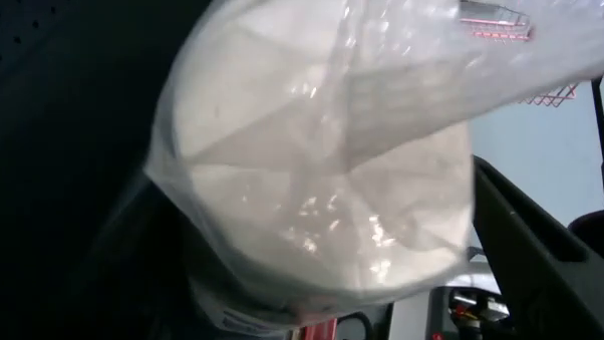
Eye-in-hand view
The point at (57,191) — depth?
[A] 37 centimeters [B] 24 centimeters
[B]

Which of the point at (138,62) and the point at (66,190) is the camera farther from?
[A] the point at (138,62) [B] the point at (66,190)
[A]

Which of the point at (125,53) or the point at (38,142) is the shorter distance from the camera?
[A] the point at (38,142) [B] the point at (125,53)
[A]

